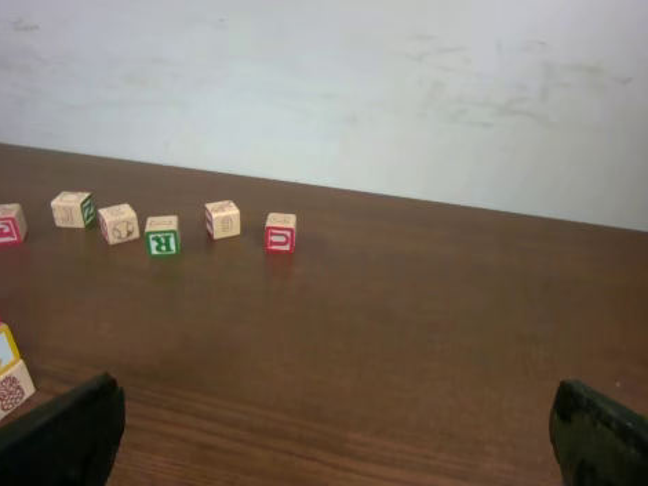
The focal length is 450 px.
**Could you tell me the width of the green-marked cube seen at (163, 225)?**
To grasp the green-marked cube seen at (163, 225), the gripper must open about 32 mm.

